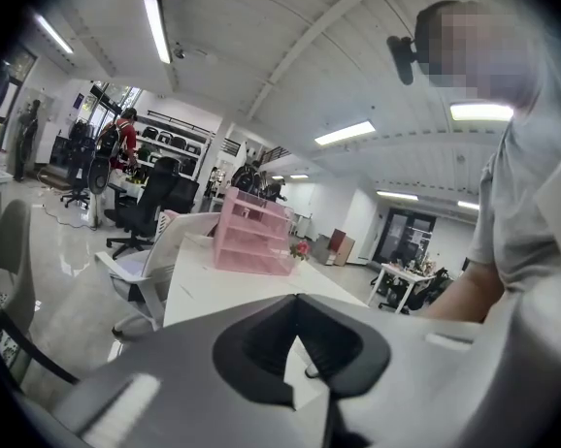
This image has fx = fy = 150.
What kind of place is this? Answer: An open office or workshop space.
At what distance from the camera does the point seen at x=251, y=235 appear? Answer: 0.53 metres
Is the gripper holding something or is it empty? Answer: The gripper looks empty.
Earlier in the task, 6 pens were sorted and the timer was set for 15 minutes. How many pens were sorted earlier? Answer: Earlier, 6 pens were sorted.
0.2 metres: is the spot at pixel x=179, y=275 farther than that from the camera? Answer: yes
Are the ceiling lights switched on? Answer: Yes, they're on.
